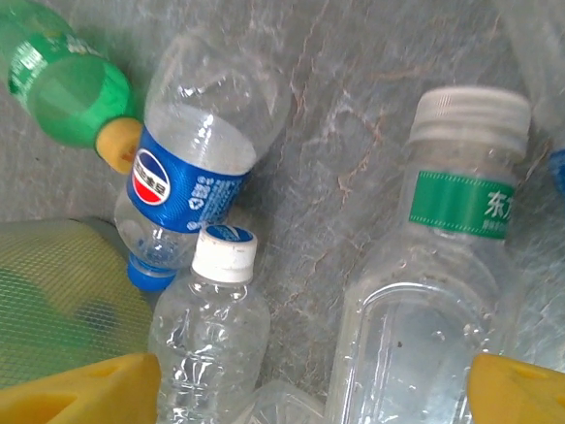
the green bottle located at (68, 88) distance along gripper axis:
16.6 centimeters
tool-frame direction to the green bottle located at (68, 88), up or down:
up
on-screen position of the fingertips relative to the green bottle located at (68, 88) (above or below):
below
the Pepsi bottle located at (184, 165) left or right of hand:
left
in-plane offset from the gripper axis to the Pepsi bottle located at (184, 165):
left: 5.9 centimeters; up: 2.4 centimeters
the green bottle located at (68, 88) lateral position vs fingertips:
left: 14.5 centimeters
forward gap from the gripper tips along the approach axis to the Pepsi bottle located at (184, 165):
9.8 centimeters
